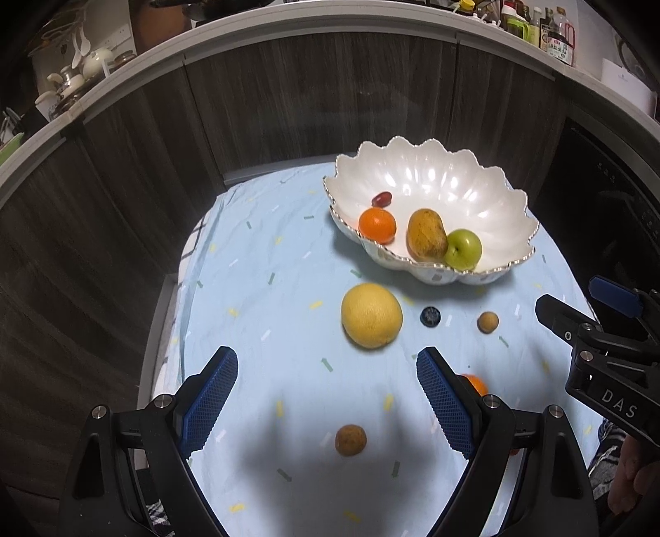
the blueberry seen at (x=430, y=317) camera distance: 240 millimetres
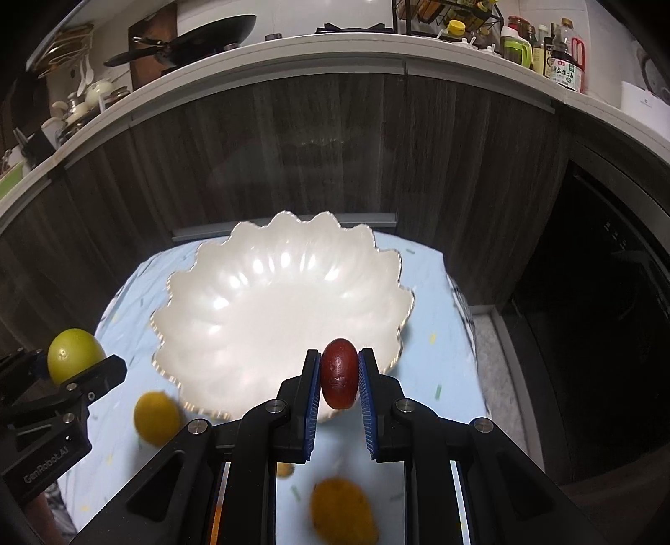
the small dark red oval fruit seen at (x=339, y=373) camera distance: 105 millimetres
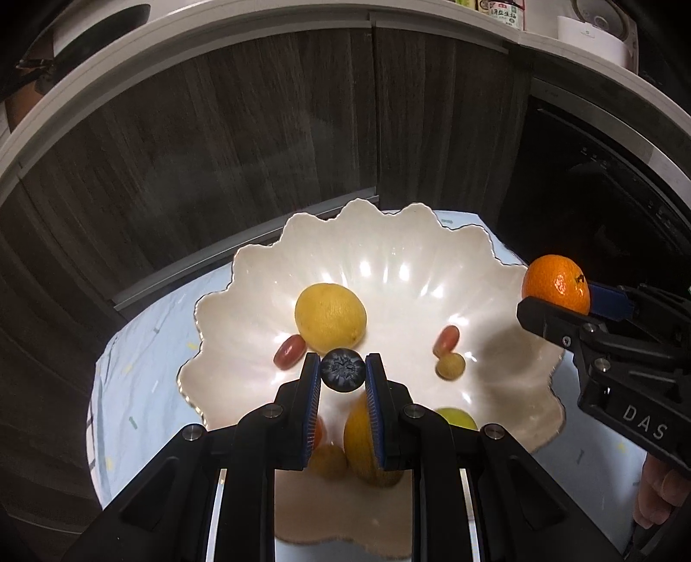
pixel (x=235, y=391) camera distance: 185 millimetres
